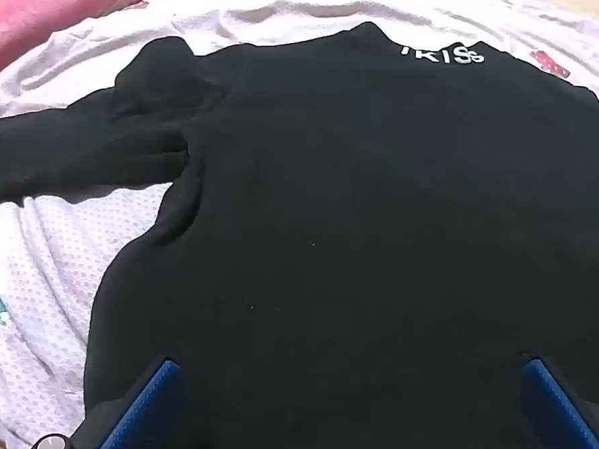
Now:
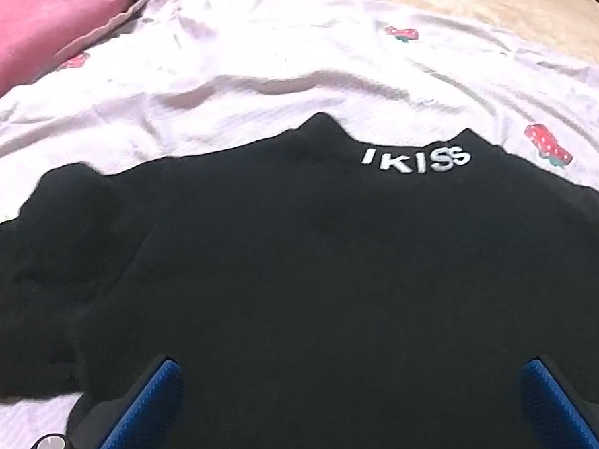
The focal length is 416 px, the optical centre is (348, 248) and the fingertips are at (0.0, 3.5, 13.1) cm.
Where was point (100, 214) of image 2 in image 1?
[197, 70]
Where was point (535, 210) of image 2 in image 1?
[539, 92]
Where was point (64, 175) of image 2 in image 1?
[165, 44]
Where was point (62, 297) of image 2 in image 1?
[164, 116]
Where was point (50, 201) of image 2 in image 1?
[154, 61]
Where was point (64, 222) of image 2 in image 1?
[168, 71]
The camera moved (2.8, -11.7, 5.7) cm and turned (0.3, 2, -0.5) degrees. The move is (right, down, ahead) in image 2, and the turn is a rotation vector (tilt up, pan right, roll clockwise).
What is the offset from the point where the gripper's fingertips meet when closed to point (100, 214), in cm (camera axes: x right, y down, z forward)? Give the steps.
Same point in image 1: (197, 70)
Lens distortion: too large to triangulate
Depth by eye ≈ 22.6 cm
Right of the camera ≈ -15.5 cm
Down from the camera ≈ -2.1 cm
From the fingertips = (right, down, depth) − fingertips = (-15.5, -2.1, 22.6) − (0.0, 3.5, 13.1) = (-15.5, -5.6, 9.5) cm
If I closed now, would that point be between the fingertips? no
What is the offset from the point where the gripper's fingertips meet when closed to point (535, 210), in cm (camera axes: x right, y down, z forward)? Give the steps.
Same point in image 1: (539, 92)
Lens distortion: too large to triangulate
Depth by eye ≈ 29.5 cm
Right of the camera ≈ 14.3 cm
Down from the camera ≈ -2.9 cm
From the fingertips = (right, down, depth) − fingertips = (14.3, -2.9, 29.5) − (0.0, 3.5, 13.1) = (14.3, -6.4, 16.4) cm
If I closed now, would that point be between the fingertips? no
